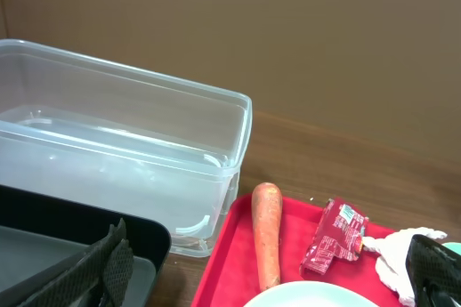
Comparing the carrot and the tray seen at (228, 288), the object at the smaller distance from the gripper's fingertips is the tray.
From the white tissue, the jaws are off to the left as seen in the photo.
Vertical direction in the photo, the carrot to the white tissue: down.
